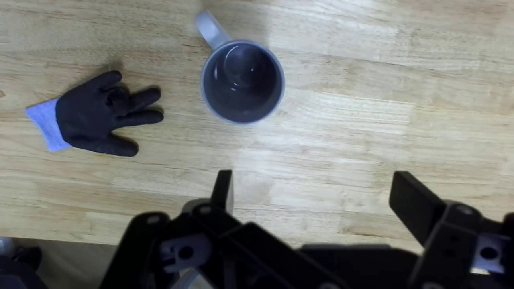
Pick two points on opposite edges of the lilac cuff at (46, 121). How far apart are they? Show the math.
True size ≈ 7.1 cm
Endpoints: (41, 103), (56, 150)
Size in pixels = √((56 - 41)² + (150 - 103)²) = 49 px
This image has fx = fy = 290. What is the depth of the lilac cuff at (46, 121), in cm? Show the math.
Depth = focal length × true size / size in pixels = 290 × 7.1 / 49 = 42.0 cm
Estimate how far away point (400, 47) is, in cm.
40.3
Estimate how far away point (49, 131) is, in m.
0.429
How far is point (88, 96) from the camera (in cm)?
40.0
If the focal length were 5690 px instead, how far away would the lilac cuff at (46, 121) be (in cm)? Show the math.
Depth = focal length × true size / size in pixels = 5690 × 7.1 / 49 = 824.5 cm
